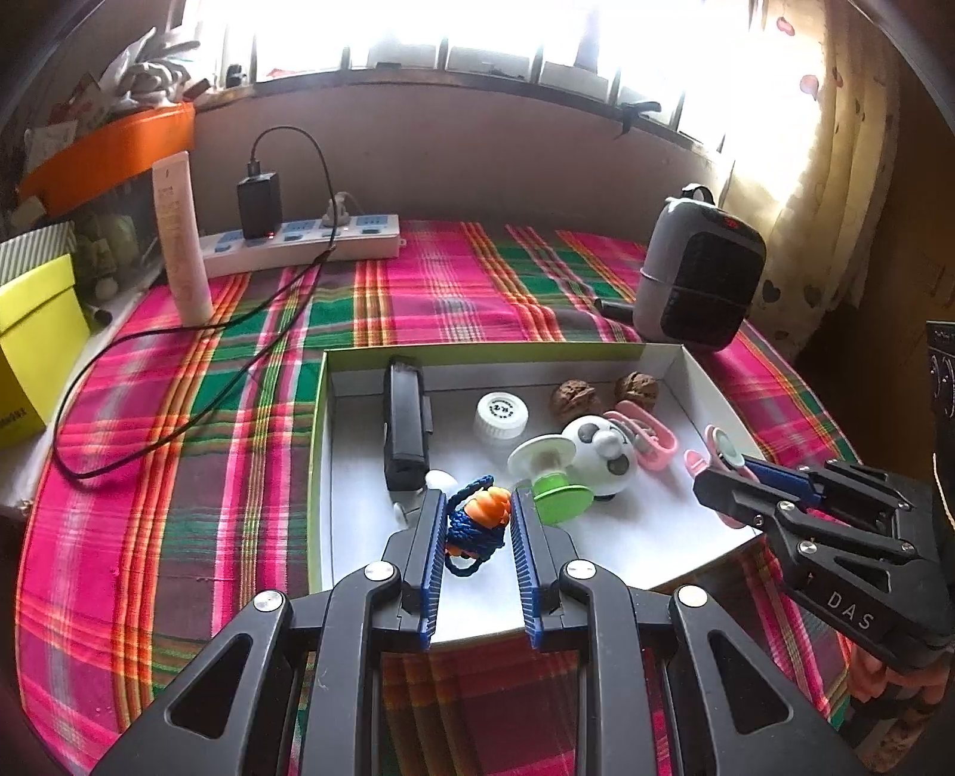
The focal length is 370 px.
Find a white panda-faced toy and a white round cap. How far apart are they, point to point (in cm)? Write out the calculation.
White panda-faced toy: pixel (600, 454), depth ≈ 17.7 cm
White round cap: pixel (501, 415), depth ≈ 18.5 cm
Offset across the image ≈ 5.3 cm
Depth offset = 18.5 − 17.7 = 0.8 cm
Distance = √(offset across the image² + depth offset²) = √(5.3² + 0.8²) = 5.4 cm
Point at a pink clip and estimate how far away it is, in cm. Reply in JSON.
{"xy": [650, 439], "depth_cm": 19.0}
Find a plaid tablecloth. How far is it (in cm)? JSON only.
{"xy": [179, 478], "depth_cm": 15.0}
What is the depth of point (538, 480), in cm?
16.0
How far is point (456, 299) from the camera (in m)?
0.293
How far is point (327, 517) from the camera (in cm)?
14.7
